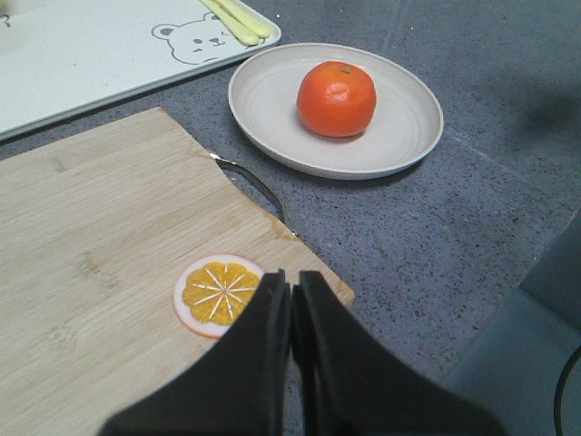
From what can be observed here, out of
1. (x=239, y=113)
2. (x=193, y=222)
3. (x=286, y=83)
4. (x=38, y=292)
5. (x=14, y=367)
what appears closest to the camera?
(x=14, y=367)

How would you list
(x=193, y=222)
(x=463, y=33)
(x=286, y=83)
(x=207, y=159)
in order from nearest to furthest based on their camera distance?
(x=193, y=222)
(x=207, y=159)
(x=286, y=83)
(x=463, y=33)

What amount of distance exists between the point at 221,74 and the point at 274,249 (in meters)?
0.249

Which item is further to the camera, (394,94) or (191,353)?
(394,94)

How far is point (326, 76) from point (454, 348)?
0.770ft

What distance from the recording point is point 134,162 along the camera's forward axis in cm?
34.3

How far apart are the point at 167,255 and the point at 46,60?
285mm

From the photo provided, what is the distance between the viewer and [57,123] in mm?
388

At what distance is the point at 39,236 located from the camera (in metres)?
0.287

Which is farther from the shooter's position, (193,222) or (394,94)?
(394,94)

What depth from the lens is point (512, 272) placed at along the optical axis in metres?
0.330

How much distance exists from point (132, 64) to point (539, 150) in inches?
16.36

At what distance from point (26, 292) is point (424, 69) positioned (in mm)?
457

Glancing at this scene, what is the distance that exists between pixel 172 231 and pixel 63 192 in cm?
8.5

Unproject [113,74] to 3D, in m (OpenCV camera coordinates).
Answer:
(-0.175, -0.122, 0.442)

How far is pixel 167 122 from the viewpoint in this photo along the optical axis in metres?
0.381

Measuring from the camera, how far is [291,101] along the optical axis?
45.3 cm

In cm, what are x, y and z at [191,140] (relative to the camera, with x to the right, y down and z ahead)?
(-8.3, -4.7, 36.7)

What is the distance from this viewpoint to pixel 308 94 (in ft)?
1.272

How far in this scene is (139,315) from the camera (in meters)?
0.258

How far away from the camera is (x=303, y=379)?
10.2 centimetres

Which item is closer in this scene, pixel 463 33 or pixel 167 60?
pixel 167 60

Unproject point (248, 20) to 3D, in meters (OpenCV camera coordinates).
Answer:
(-0.052, -0.213, 0.537)
